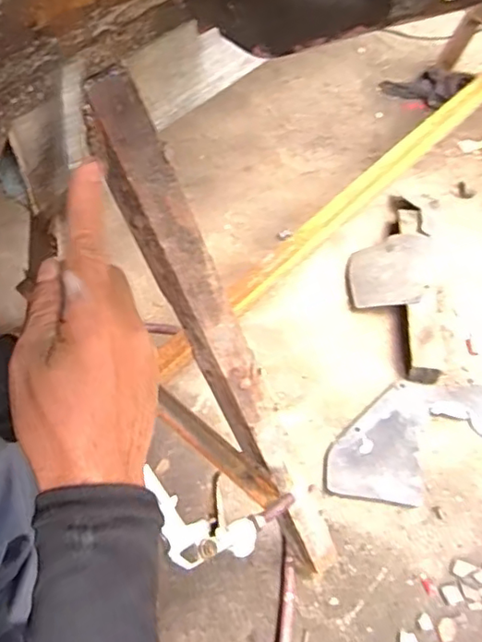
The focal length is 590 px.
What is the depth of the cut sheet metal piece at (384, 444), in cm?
85.7
